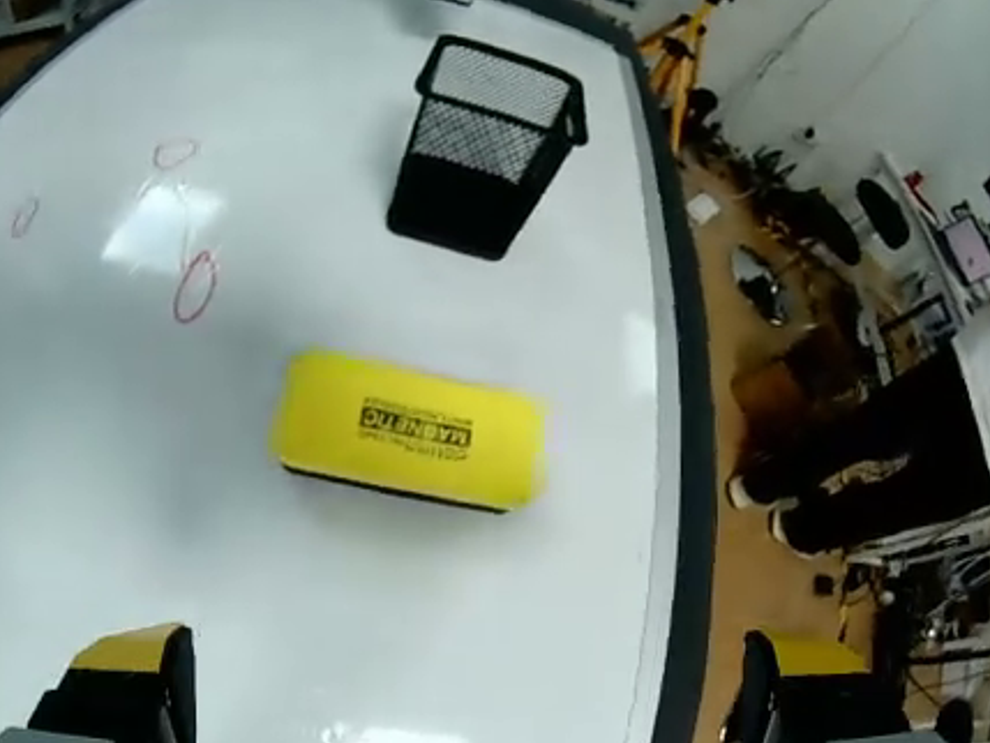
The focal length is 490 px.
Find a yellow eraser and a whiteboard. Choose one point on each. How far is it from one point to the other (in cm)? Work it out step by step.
Yellow eraser: at (361, 421), depth ≈ 18.9 cm
Whiteboard: at (137, 506), depth ≈ 17.2 cm
Difference in the image plane ≈ 10.6 cm
Depth difference = 18.9 − 17.2 = 1.7 cm
Distance = √(difference in the image plane² + depth difference²) = √(10.6² + 1.7²) = 10.7 cm
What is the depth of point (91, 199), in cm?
20.6
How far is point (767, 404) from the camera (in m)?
1.310
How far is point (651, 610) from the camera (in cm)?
22.6
